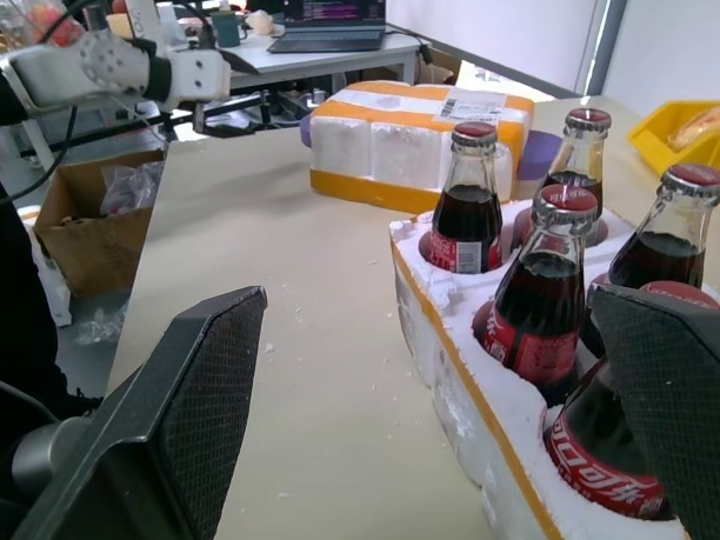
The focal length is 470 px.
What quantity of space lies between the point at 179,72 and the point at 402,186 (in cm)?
26.9

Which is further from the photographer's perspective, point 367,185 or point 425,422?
point 367,185

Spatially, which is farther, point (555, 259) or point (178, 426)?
point (555, 259)

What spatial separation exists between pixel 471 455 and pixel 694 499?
219 mm

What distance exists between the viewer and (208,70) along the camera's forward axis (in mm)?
487

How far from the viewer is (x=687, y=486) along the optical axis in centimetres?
7.1

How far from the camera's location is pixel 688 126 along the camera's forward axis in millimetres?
600

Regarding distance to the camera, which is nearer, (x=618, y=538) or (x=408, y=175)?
(x=618, y=538)

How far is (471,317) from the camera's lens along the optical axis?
283 millimetres

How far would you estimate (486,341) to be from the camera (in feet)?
0.866

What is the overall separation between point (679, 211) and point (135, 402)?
0.270 meters

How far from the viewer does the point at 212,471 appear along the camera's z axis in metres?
0.070

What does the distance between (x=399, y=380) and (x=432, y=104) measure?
0.358m

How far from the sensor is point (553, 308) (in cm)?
23.2

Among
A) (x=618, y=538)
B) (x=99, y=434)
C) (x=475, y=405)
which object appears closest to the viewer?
(x=99, y=434)

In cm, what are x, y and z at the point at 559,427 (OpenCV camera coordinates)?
(8.9, 7.0, 20.6)

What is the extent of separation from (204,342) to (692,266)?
0.912 ft

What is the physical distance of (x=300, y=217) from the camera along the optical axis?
1.900ft

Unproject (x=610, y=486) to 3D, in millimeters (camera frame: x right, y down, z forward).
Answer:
(101, 88, 187)

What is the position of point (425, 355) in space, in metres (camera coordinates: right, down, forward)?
(0.046, 0.061, 0.331)

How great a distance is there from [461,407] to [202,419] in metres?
0.228

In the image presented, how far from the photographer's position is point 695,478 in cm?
6.9

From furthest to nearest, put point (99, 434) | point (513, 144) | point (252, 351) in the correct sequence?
point (513, 144) → point (252, 351) → point (99, 434)
